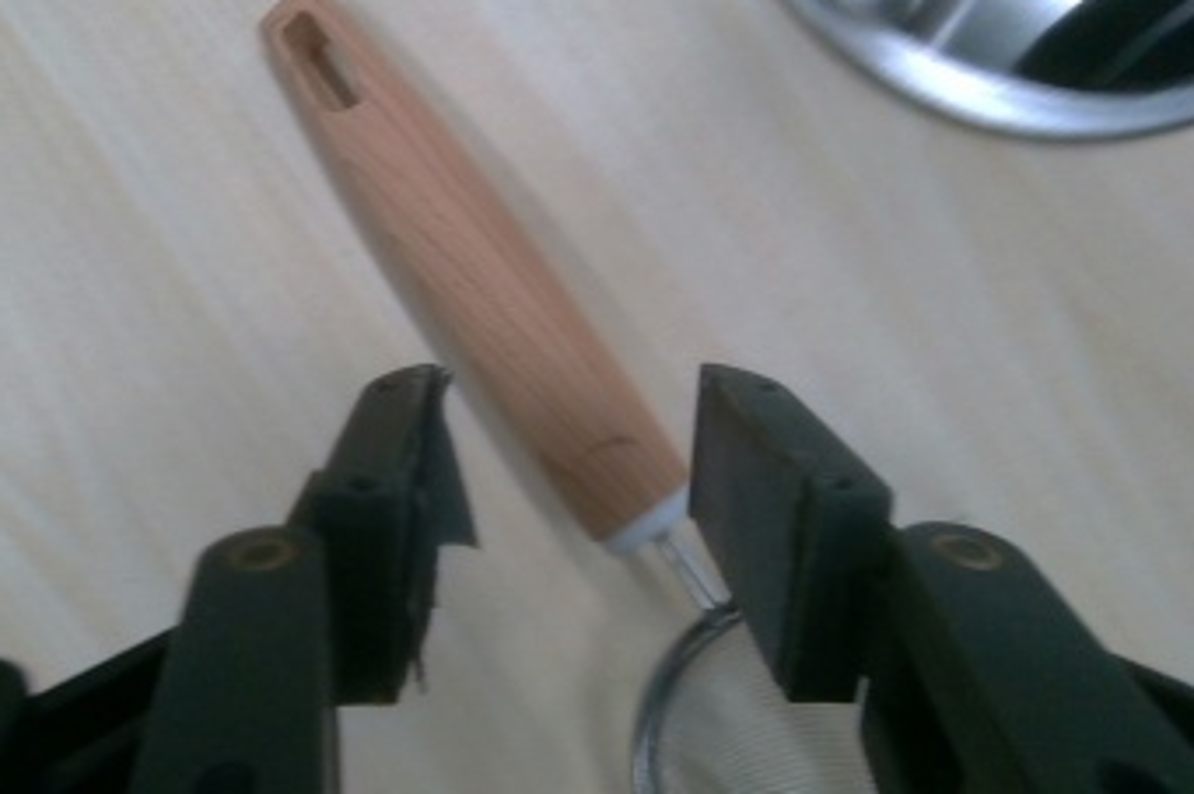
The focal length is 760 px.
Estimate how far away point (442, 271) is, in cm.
14.9
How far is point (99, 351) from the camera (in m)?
0.161
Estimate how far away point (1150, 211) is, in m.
0.159
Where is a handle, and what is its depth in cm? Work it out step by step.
Position in the image: (460, 253)
Opposite edges: (420, 302), (521, 227)
Size in pixels = √((521 − 420)² + (302 − 227)²) = 126 px
Actual size ≈ 2.5 cm
Depth = focal length × actual size / size in pixels = 760 × 2.5 / 126 = 15.1 cm
